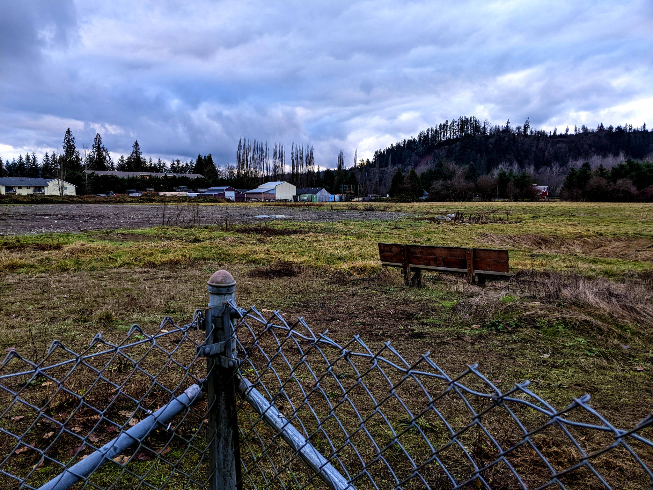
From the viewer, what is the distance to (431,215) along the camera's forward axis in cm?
3416

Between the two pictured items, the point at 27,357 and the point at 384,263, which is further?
the point at 384,263

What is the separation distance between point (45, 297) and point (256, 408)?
23.7 ft

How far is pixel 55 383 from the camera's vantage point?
4.07 metres

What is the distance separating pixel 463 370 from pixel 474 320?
1.87 meters

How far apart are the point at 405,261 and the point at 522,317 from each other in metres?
2.80

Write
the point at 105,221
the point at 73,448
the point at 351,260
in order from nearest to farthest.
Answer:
1. the point at 73,448
2. the point at 351,260
3. the point at 105,221

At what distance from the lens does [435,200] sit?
72125mm

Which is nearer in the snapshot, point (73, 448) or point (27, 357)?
point (73, 448)

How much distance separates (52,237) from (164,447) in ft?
56.0

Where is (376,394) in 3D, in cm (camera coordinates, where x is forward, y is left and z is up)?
(390, -50, -150)

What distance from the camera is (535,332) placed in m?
5.40

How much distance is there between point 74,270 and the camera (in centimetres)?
1002

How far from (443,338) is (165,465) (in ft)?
12.3

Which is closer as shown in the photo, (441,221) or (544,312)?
(544,312)

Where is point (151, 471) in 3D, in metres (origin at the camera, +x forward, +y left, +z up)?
(2.80, 1.26, -1.64)

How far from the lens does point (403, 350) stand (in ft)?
16.1

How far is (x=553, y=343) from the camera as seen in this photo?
16.6 feet

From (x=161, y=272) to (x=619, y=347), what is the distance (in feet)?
31.0

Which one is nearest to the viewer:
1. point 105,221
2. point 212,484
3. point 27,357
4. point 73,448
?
point 212,484

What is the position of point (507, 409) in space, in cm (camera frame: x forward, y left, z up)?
(114, -53, -48)

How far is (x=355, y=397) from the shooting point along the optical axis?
12.7 feet

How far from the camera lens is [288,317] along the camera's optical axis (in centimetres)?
643
